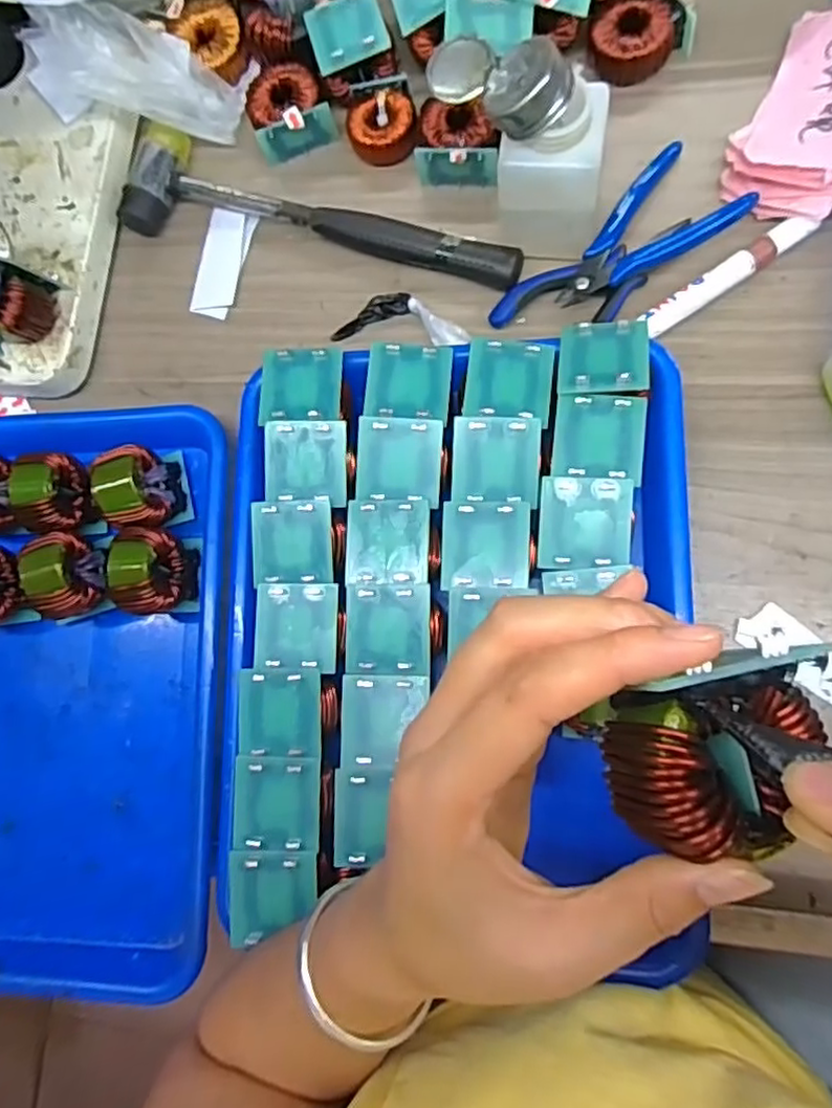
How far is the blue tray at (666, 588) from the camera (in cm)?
37.2
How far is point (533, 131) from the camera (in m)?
0.33
